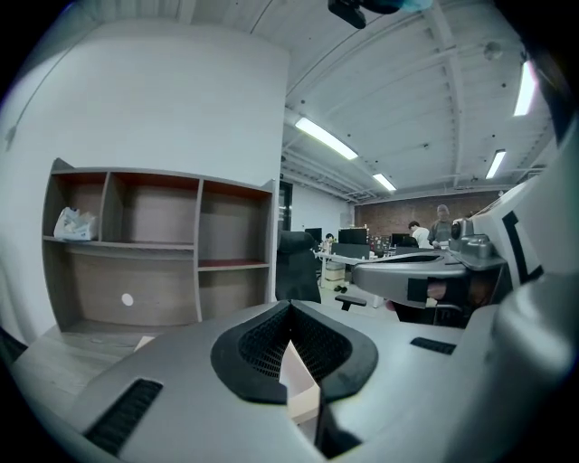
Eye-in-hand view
Input: Tell me how far into the scene the point at x=321, y=163 sits, measured from the camera.
(A) 6.28 m
(B) 28.63 m
(C) 2.94 m
(D) 13.41 m
Output: C
Input: Camera-to-point at x=354, y=229 range?
(A) 1.33 m
(B) 0.75 m
(C) 2.36 m
(D) 4.17 m
Output: C
Input: Compare the depth of the point at x=340, y=118 and the point at x=291, y=200; which is closer to the camera?
(A) the point at x=340, y=118
(B) the point at x=291, y=200
Output: A
Input: How far is the point at x=240, y=289 from me, looking through this camera?
(A) 5.67 m
(B) 2.62 m
(C) 0.56 m
(D) 1.21 m
Output: C
Input: is the camera less than 0.33 m away from the point at x=192, y=172
(A) Yes
(B) No
Output: B
Input: How far is the point at x=254, y=322 from me, looking through this camera?
(A) 0.13 m
(B) 0.07 m
Output: B
